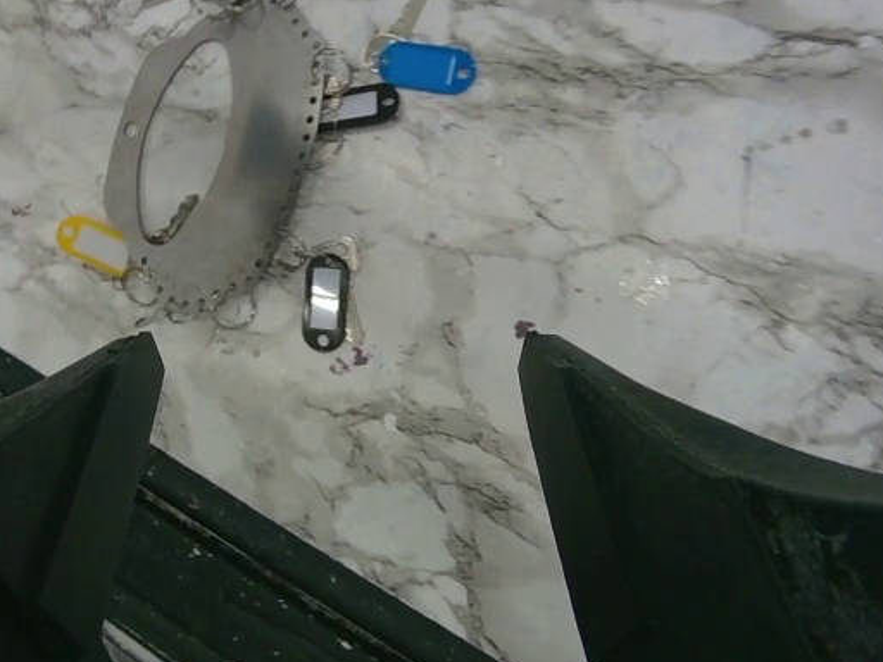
(1) Is the black key tag at (328, 274) or the blue key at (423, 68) located farther from the gripper's fingertips?
Solution: blue key
(2) Is the direct distance between the yellow tag at (90, 240) and the gripper's fingertips over 4 inches?
Solution: yep
